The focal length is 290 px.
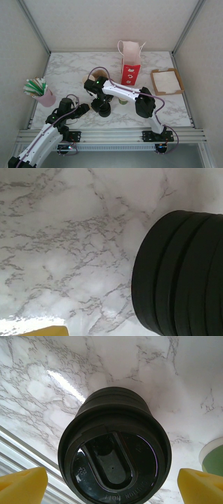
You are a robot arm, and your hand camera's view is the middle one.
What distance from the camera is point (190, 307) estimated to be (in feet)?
0.494

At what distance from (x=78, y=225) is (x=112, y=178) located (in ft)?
0.105

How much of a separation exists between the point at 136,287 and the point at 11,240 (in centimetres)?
8.1

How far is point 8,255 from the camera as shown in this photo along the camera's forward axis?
0.127 metres

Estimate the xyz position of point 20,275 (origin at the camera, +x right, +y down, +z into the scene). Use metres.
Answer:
(-0.039, 0.010, 0.133)

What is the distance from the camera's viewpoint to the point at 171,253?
164mm

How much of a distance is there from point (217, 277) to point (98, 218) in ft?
0.222

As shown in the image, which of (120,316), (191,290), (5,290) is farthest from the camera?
(120,316)

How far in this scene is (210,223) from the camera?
16.2 cm

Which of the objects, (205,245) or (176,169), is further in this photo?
(176,169)

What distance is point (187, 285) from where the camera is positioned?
0.152m

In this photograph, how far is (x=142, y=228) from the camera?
0.590ft

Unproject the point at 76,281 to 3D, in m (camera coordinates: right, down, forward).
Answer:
(-0.018, 0.015, 0.153)

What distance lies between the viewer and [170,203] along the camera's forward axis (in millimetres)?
194

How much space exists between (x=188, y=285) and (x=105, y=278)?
4.6cm

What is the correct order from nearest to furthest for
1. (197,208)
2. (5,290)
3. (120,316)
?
(5,290), (120,316), (197,208)

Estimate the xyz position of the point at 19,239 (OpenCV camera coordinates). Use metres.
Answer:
(-0.039, -0.005, 0.129)

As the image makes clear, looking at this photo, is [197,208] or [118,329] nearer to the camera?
[118,329]

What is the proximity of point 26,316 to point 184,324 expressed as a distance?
0.265ft

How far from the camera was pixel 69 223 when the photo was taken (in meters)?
0.144

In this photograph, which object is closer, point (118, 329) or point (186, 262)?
point (186, 262)

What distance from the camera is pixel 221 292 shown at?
0.137 meters
